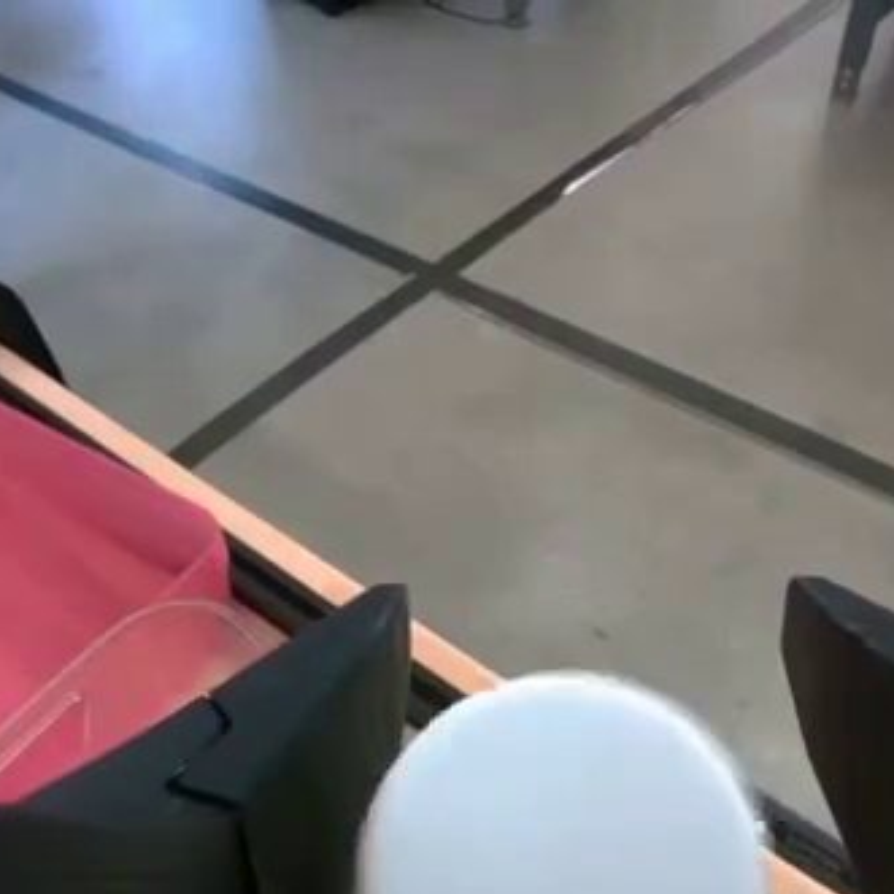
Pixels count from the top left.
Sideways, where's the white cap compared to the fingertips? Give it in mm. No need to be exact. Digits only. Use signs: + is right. -8
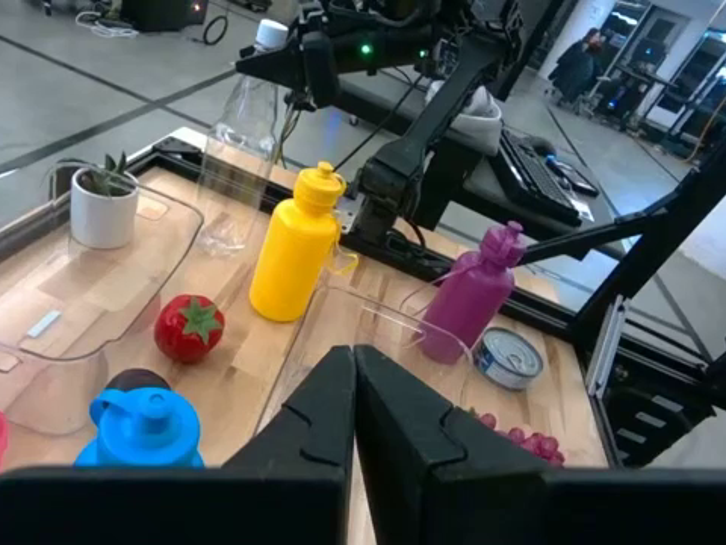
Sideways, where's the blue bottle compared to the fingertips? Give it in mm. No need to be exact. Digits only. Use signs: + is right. -84
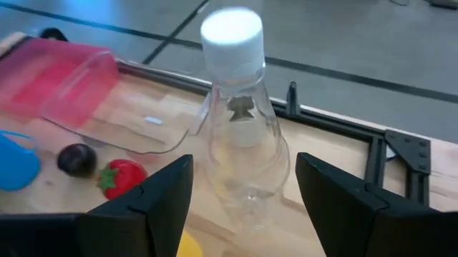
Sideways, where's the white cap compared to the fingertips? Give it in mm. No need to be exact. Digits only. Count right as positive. -9
